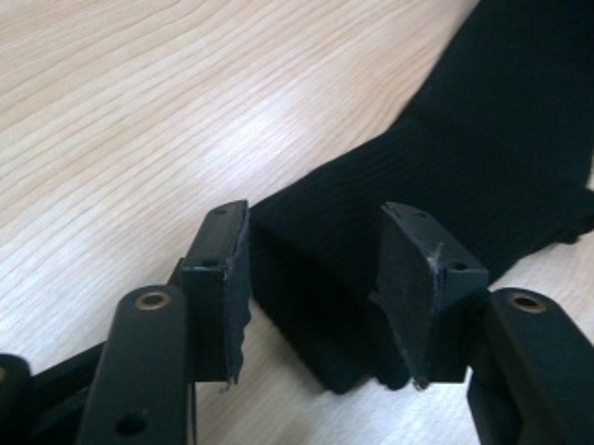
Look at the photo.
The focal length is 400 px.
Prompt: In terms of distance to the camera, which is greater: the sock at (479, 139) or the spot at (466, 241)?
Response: The sock at (479, 139)

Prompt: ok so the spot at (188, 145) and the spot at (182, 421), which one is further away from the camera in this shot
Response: The spot at (188, 145)

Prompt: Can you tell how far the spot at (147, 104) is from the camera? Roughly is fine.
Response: 7in

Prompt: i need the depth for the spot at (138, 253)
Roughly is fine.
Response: 6in

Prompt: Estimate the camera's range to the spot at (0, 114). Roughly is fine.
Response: 6in

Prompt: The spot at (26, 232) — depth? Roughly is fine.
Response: 5in

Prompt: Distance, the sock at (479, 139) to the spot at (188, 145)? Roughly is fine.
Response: 5in

